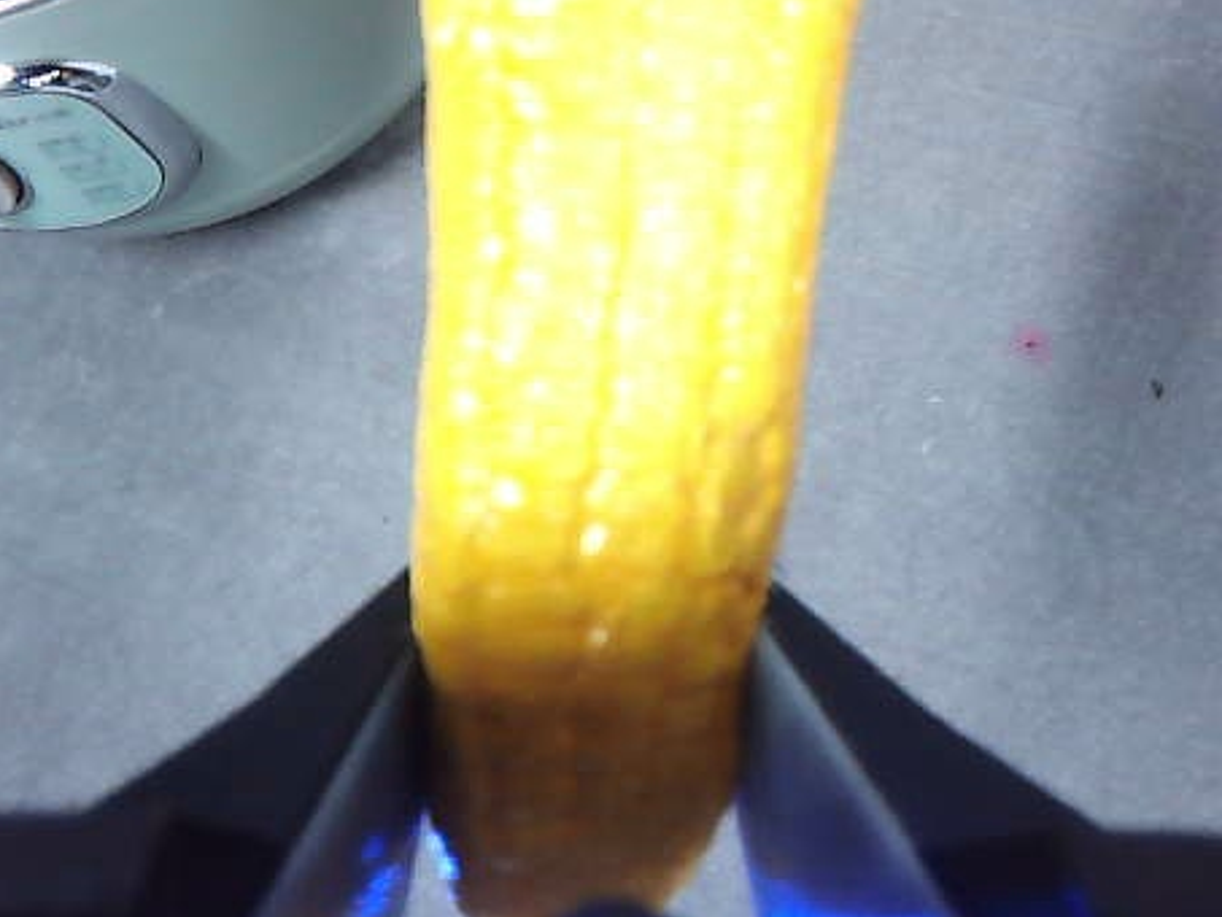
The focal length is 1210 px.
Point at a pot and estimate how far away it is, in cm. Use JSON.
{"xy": [254, 93], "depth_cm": 35.0}
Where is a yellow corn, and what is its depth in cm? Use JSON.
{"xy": [629, 198], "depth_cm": 9.2}
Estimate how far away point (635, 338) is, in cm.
9.5
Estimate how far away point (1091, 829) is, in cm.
9.0
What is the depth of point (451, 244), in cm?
9.6
